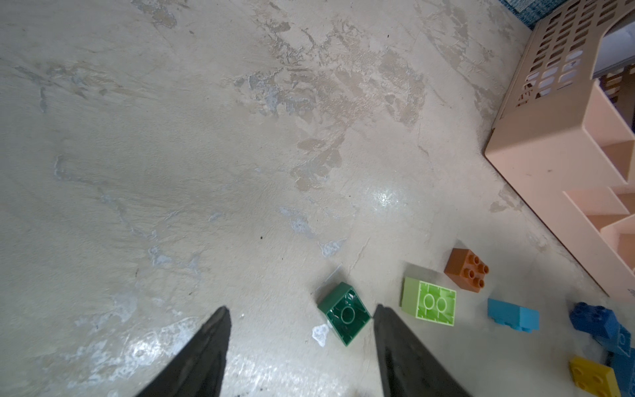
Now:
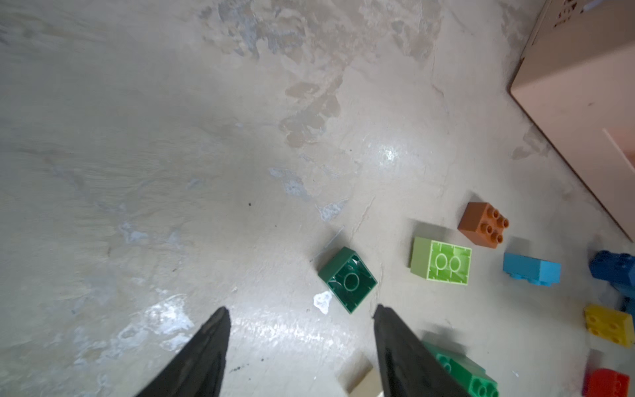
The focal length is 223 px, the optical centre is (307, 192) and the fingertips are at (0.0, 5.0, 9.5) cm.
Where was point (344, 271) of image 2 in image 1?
[341, 304]
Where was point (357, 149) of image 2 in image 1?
[355, 195]
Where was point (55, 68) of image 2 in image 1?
[119, 118]
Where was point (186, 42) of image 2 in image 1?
[222, 103]
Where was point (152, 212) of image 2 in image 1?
[177, 239]
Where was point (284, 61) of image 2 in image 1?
[297, 121]
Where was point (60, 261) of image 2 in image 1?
[94, 278]
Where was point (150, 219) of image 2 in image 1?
[175, 245]
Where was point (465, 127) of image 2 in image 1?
[447, 182]
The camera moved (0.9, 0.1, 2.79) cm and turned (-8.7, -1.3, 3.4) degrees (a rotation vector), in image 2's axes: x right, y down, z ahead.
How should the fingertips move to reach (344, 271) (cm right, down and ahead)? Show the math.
In image 1: (341, 304)
Lens distortion: small
Without the rotation = (341, 304) rotated by (8.7, 1.3, -3.4) degrees = (349, 262)
Parallax in y = 262 - 271 = -9 px, too small to triangulate
Estimated depth ≈ 16.8 cm
Right of the camera ≈ 2.8 cm
Down from the camera ≈ 5.6 cm
From the fingertips = (right, down, depth) - fingertips = (2.8, 5.6, 16.8) - (0.0, 5.0, 9.5) = (2.8, 0.6, 7.3) cm
Would closing now pinch that exact spot? no
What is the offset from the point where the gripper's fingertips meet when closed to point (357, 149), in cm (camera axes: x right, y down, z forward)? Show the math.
In image 1: (355, 195)
Lens distortion: small
Without the rotation = (355, 195) rotated by (8.7, 1.3, -3.4) degrees = (360, 158)
Parallax in y = 158 - 149 = 9 px, too small to triangulate
Estimated depth ≈ 18.9 cm
Right of the camera ≈ 4.3 cm
Down from the camera ≈ -3.5 cm
From the fingertips = (right, down, depth) - fingertips = (4.3, -3.5, 18.9) - (0.0, 5.0, 9.5) = (4.3, -8.5, 9.4) cm
Would closing now pinch that exact spot? no
